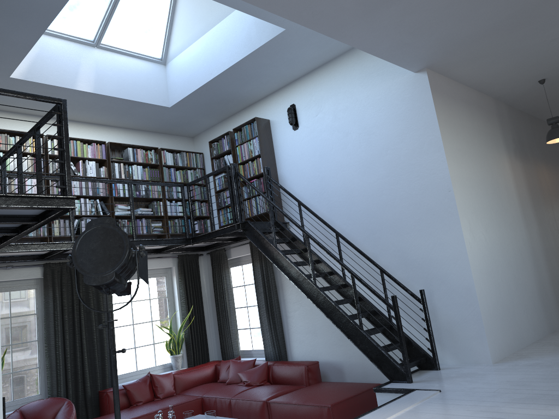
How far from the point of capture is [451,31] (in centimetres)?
485

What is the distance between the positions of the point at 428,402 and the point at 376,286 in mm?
2153

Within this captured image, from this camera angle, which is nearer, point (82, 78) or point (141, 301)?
point (82, 78)

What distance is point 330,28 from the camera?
4.43 m

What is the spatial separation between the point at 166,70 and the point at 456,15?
4516mm

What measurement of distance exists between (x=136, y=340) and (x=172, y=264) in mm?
1284

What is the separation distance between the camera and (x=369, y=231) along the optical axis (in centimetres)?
607

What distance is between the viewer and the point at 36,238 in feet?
20.9

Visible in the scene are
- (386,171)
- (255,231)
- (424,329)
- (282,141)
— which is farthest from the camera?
(282,141)

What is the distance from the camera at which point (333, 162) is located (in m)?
6.53

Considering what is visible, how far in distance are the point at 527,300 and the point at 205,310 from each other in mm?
4878

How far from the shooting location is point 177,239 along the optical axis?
700cm

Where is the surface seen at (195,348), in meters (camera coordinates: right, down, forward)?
(-1.35, 2.54, 7.73)

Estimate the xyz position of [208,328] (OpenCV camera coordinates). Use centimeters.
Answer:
(-119, 233, 811)

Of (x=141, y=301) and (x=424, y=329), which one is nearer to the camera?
(x=424, y=329)

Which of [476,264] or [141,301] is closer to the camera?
[476,264]

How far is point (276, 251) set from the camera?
6022 mm

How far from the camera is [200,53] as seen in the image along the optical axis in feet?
22.6

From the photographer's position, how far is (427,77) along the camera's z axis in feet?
18.4

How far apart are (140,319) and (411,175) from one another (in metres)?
4.64

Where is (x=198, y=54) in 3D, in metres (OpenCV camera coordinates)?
(-1.15, -1.93, 6.90)

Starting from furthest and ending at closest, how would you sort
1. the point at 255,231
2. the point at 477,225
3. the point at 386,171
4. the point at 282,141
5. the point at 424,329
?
the point at 282,141
the point at 255,231
the point at 386,171
the point at 477,225
the point at 424,329

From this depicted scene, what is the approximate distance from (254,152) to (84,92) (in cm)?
249
